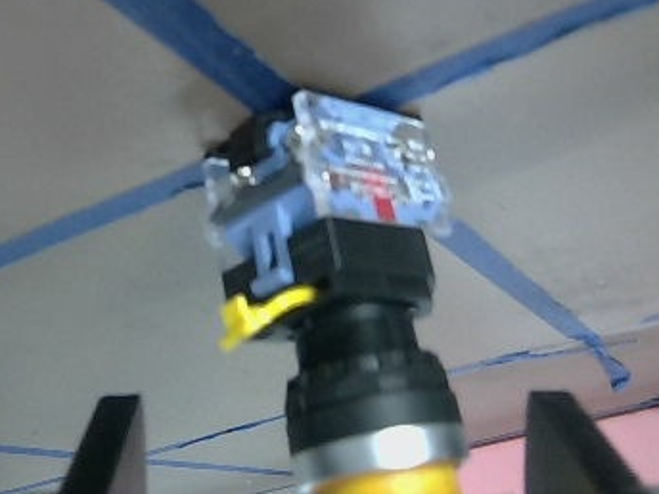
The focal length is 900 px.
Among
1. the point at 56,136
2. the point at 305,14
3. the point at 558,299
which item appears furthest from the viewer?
the point at 558,299

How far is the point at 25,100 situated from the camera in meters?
0.144

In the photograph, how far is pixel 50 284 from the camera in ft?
0.729

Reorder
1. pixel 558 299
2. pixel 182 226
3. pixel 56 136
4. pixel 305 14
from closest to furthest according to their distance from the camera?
1. pixel 305 14
2. pixel 56 136
3. pixel 182 226
4. pixel 558 299

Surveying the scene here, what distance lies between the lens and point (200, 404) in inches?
14.96

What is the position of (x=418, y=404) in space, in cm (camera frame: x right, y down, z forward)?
(1.3, 2.4, 13.9)

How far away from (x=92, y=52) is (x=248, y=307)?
0.048 metres

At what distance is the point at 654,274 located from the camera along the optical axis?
0.310 metres

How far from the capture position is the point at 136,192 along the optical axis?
18.3 centimetres

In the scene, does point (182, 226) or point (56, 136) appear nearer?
point (56, 136)

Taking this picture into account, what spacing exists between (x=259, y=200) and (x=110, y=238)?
0.068 meters

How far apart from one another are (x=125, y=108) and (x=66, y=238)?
0.185ft

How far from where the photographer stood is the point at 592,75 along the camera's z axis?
17.1cm

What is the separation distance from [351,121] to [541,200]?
8.6 cm

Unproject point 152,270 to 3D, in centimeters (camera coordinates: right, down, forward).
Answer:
(-4.5, 0.6, 22.6)

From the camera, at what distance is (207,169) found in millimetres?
169

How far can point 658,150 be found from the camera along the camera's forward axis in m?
0.210

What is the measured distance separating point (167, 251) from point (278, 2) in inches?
3.83

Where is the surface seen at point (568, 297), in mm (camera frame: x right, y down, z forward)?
(82, 17, 318)

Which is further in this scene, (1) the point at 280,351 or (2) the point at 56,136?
(1) the point at 280,351

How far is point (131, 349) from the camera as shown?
28.7 centimetres

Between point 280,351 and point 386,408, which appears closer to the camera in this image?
point 386,408

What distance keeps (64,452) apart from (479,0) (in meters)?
0.349
